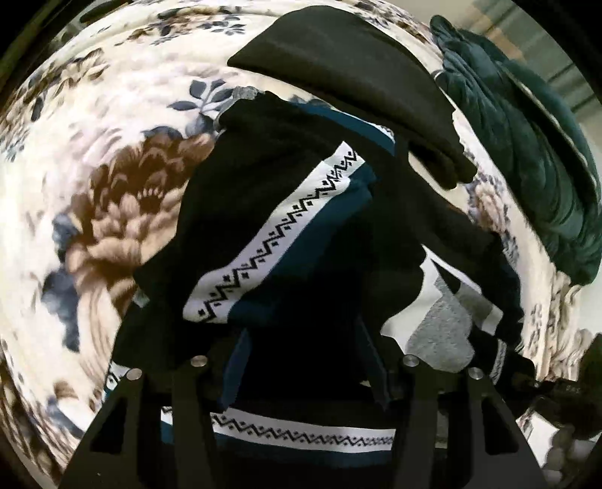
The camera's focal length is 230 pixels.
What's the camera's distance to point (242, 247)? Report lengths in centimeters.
11.2 cm
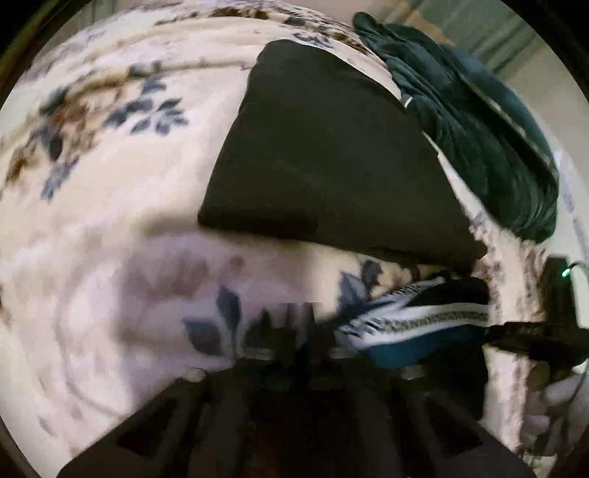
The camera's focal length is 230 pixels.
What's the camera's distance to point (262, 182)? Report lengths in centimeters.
12.8 cm
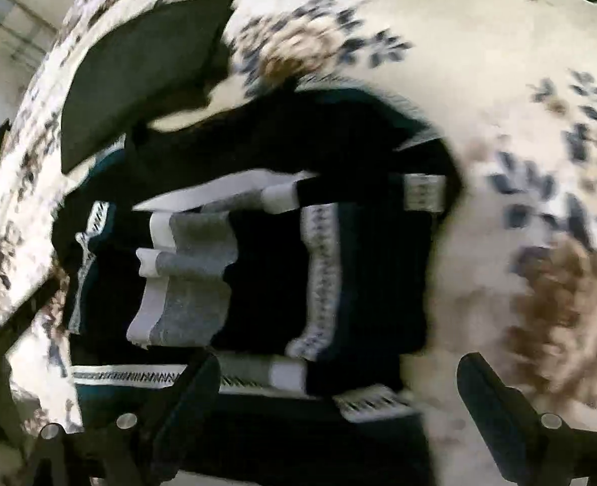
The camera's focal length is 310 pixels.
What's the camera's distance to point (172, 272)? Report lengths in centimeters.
28.7 cm
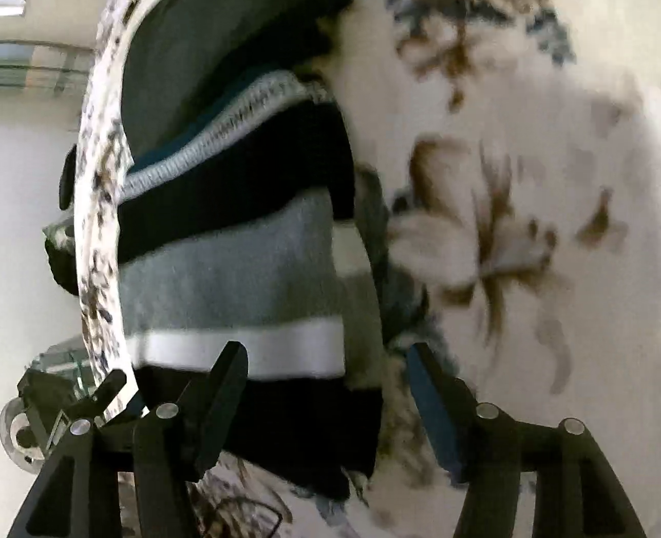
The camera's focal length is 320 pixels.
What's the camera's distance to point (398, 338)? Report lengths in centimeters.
20.8 cm
